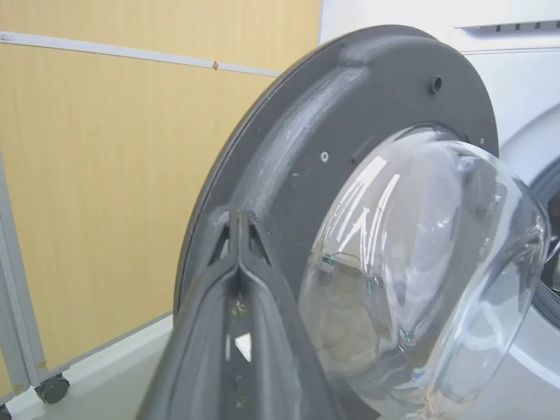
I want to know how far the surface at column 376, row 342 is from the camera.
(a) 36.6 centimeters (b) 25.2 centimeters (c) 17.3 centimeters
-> b
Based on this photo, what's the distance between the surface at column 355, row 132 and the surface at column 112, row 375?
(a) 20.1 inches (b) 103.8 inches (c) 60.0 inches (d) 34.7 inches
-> d
